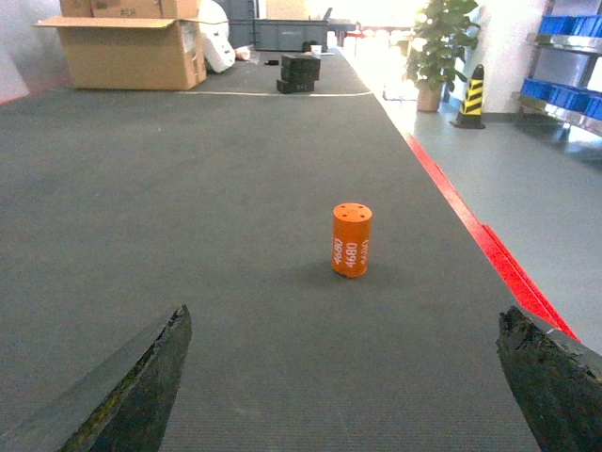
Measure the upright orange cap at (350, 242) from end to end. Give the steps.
True size: about 9.2 cm
Endpoints: (349, 278), (353, 203)
Size in the image = sqrt((353 - 349)^2 + (278 - 203)^2) = 75 px
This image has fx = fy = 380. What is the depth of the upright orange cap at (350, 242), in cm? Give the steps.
Depth = focal length * true size / size in the image = 380 * 9.2 / 75 = 46.6 cm
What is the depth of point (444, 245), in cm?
53.8
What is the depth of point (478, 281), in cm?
46.4
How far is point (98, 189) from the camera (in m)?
0.690
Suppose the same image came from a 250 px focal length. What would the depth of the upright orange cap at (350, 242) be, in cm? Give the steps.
Depth = focal length * true size / size in the image = 250 * 9.2 / 75 = 30.7 cm
